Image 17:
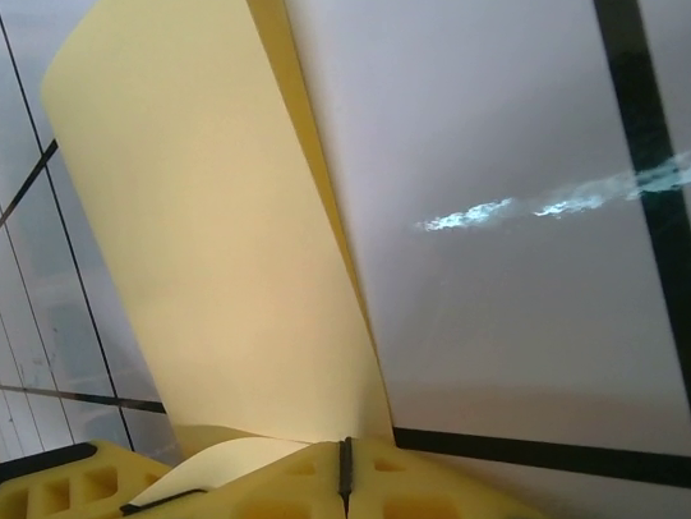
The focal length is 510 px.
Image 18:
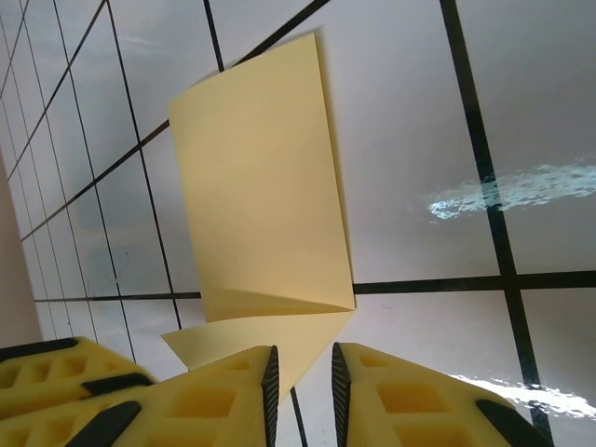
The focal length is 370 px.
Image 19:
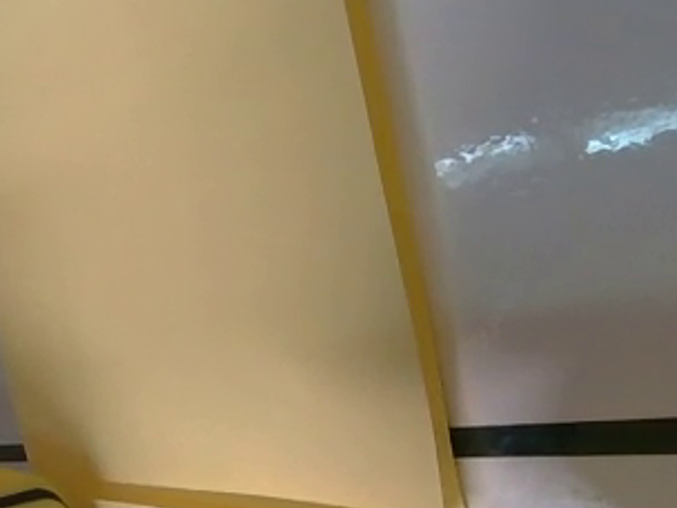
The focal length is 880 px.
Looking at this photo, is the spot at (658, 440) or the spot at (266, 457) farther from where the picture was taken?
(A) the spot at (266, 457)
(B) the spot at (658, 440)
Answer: (A)
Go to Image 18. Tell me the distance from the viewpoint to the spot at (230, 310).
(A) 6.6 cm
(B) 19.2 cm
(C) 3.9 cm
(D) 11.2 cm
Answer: (B)
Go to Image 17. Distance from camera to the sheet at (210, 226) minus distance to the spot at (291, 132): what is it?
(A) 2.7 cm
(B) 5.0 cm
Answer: (A)
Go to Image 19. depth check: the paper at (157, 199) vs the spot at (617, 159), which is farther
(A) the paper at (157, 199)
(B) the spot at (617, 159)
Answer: (A)
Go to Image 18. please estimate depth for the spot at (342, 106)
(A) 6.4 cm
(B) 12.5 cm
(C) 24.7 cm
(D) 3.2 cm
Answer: (B)
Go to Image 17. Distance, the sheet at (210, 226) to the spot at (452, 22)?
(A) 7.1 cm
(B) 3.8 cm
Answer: (A)
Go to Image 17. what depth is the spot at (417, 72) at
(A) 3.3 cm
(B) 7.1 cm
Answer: (B)
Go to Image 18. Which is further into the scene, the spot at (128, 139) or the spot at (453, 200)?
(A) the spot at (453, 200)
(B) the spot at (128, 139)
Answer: (B)
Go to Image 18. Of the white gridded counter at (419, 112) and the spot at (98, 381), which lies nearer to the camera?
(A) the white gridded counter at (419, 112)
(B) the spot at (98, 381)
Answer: (A)
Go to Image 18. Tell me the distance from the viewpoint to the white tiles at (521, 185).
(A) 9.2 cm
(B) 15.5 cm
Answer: (A)
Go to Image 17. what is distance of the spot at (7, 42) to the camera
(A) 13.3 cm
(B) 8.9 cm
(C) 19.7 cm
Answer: (C)
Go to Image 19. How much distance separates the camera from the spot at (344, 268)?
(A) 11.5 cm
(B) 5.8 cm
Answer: (A)
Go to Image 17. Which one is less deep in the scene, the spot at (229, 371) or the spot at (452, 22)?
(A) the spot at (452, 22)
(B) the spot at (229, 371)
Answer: (A)
